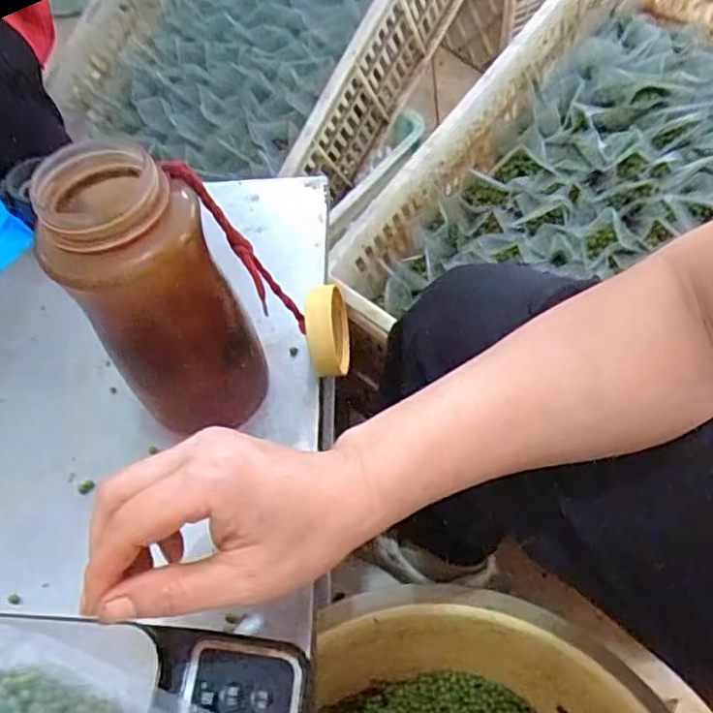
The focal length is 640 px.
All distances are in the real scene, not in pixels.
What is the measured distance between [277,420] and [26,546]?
0.597 feet

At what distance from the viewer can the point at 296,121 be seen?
0.771m

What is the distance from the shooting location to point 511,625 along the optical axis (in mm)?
464

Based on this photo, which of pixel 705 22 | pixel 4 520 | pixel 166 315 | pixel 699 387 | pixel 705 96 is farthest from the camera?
pixel 705 22

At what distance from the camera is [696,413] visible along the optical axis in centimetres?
34.4

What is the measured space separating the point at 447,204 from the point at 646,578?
0.505m

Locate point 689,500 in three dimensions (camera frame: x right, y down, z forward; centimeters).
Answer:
(20.0, 8.7, 38.8)

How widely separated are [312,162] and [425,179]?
0.453ft

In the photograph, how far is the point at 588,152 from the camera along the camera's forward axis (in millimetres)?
772

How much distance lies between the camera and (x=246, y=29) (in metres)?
0.815

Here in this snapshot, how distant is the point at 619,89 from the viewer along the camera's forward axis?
0.779 m

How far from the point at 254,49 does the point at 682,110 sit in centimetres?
52.4

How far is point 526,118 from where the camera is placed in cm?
85.9

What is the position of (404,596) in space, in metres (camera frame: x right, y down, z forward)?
(0.035, 0.173, 0.465)

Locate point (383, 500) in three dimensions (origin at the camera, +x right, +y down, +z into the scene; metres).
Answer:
(0.013, 0.069, 0.310)

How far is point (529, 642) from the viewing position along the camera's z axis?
46.7 centimetres

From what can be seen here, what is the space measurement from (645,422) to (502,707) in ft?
0.998

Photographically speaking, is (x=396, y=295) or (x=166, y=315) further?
(x=396, y=295)

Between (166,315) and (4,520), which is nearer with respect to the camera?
(166,315)

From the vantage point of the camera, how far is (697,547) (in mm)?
389

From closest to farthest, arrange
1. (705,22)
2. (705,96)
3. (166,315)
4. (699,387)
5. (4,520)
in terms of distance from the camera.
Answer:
(699,387) < (166,315) < (4,520) < (705,96) < (705,22)

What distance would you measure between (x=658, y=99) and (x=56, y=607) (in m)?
0.822

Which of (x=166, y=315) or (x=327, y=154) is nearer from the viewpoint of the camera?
(x=166, y=315)
